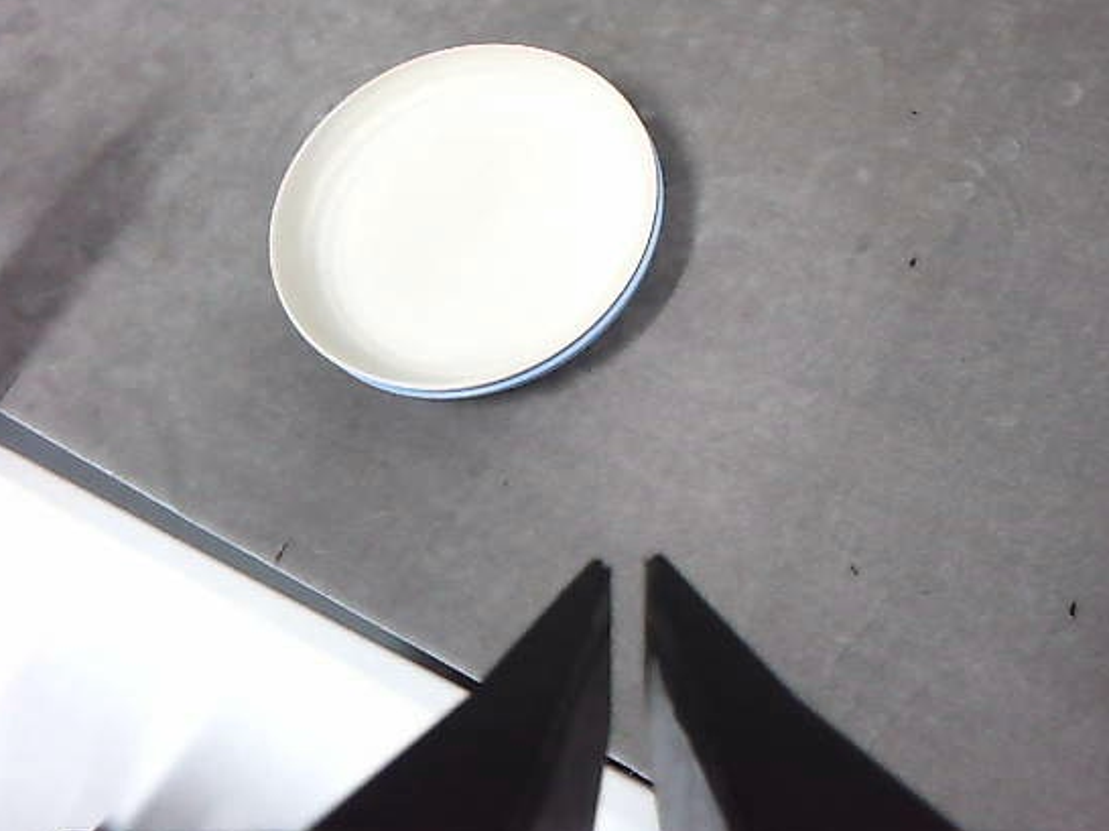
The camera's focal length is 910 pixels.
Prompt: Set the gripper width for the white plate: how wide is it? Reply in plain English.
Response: The physical width of the white plate comes out to 20.1 centimeters.

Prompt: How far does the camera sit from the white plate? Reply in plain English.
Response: The depth of the white plate is 48.9 centimeters.

